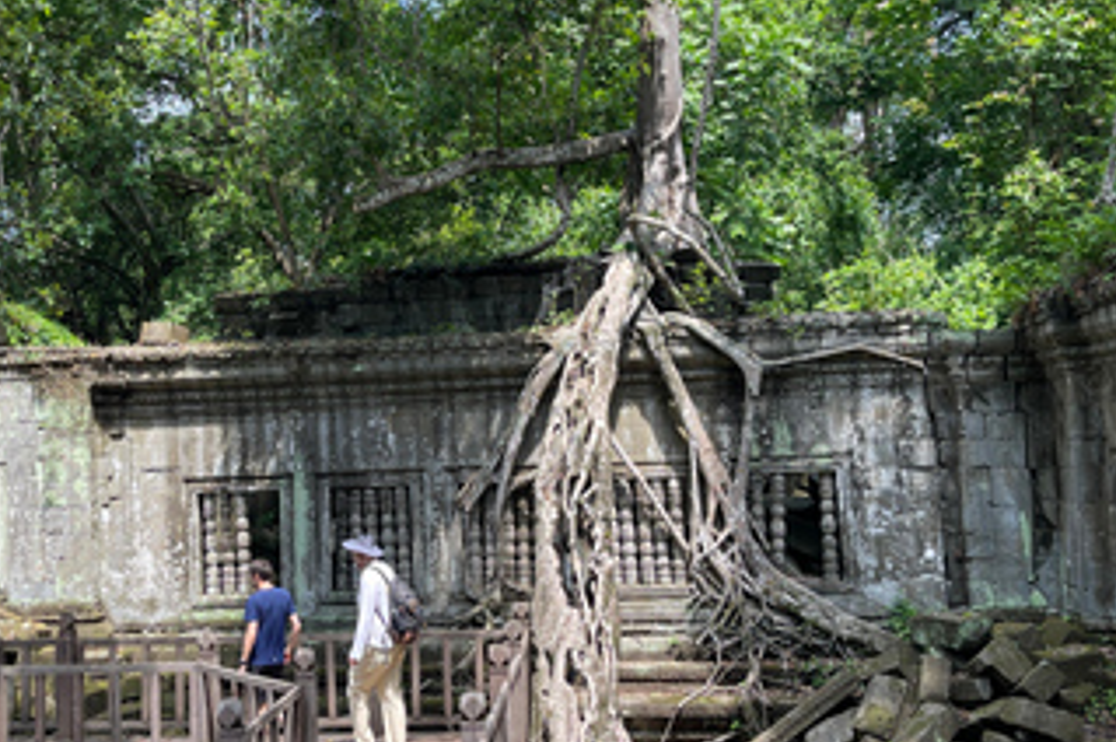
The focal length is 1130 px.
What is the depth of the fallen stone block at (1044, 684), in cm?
776.6
